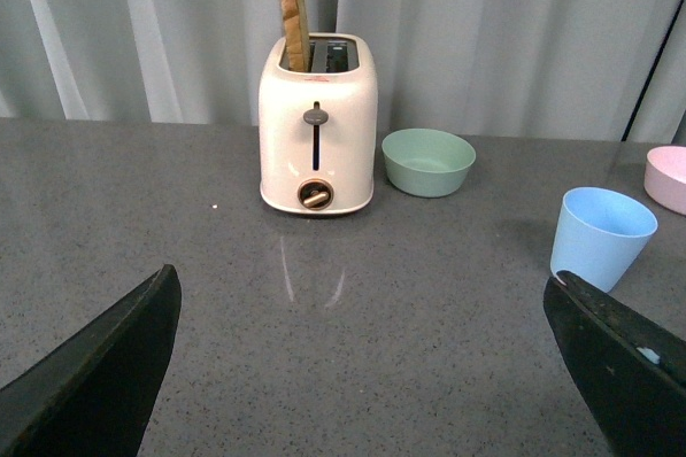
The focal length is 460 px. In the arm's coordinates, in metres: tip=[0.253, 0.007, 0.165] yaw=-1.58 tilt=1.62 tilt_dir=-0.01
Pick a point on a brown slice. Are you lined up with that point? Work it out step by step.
Brown slice: at (293, 24)
Spot straight below the gripper: below the picture
Error right in the picture ≈ -0.031 m
Error up in the picture ≈ 0.436 m
Picture right, in the arm's axes = (cos(yaw), sin(yaw)) = (cos(-1.58), sin(-1.58)) = (-0.009, -1.000)
Picture up, in the arm's axes = (-sin(yaw), cos(yaw)) = (1.000, -0.009)
Move = error right × picture right + error up × picture up = -0.031 × (-0.009, -1.000) + 0.436 × (1.000, -0.009) = (0.436, 0.027) m
New position = tip + move = (0.253, 0.007) + (0.436, 0.027) = (0.689, 0.034) m
Length of the move = √(0.436² + 0.027²) = 0.437 m
Lined up (within 0.02 m)? 0.437 ≥ 0.02, so no
